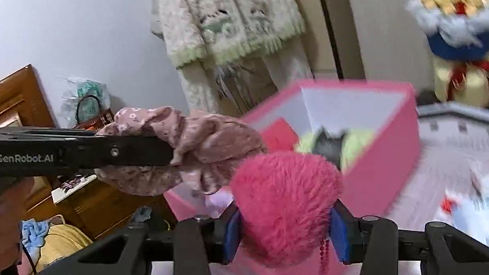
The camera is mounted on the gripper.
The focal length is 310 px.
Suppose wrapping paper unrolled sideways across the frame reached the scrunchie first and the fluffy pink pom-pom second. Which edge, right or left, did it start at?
left
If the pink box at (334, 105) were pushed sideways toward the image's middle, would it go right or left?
left
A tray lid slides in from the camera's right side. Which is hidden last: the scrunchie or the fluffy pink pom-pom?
the scrunchie
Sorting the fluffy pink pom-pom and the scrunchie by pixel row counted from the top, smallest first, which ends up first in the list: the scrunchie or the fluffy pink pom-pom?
the scrunchie
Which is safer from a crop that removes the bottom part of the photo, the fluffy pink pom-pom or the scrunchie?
the scrunchie
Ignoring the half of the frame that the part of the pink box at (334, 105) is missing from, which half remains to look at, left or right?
right
